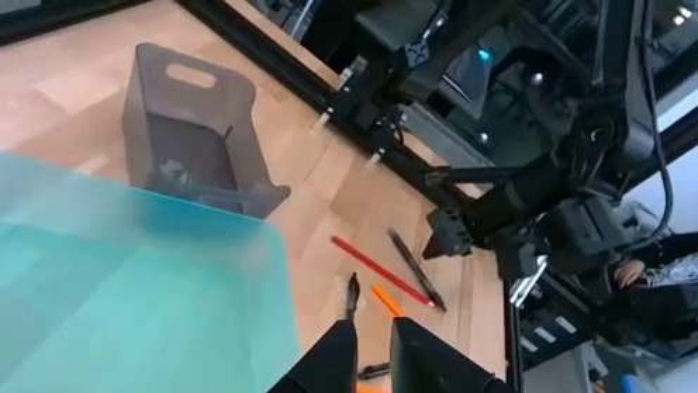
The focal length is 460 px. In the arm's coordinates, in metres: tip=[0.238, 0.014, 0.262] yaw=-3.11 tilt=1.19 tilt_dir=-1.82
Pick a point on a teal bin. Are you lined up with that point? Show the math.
Teal bin: pixel (92, 307)
Spot straight below the gripper: below the picture
Error right in the picture ≈ -0.048 m
Error up in the picture ≈ 0.160 m
Picture right, in the arm's axes = (cos(yaw), sin(yaw)) = (cos(-3.11), sin(-3.11)) = (-1.000, -0.032)
Picture up, in the arm's axes = (-sin(yaw), cos(yaw)) = (0.032, -1.000)
Move = error right × picture right + error up × picture up = -0.048 × (-1.000, -0.032) + 0.160 × (0.032, -1.000) = (0.053, -0.158) m
New position = tip + move = (0.238, 0.014) + (0.053, -0.158) = (0.291, -0.144) m
Distance to move = √(0.053² + (-0.158)²) = 0.167 m
Lined up (within 0.02 m)? 0.167 ≥ 0.02, so no
